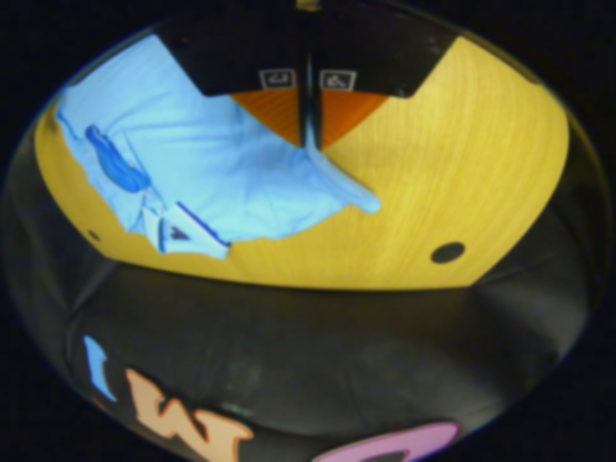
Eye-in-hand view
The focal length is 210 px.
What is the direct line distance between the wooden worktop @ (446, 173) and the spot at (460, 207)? Approximately 6 cm
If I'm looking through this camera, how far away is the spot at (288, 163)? Approximately 17 cm
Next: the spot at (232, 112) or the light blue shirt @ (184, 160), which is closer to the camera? The spot at (232, 112)
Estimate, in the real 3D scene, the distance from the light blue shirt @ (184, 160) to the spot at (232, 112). Approximately 8 cm
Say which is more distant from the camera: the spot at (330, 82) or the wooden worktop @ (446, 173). The wooden worktop @ (446, 173)
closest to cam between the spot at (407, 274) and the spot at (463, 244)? The spot at (463, 244)
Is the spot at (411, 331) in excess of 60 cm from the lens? No
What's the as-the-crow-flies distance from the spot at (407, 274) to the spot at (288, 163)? Approximately 27 cm
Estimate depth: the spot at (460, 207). Approximately 18 cm
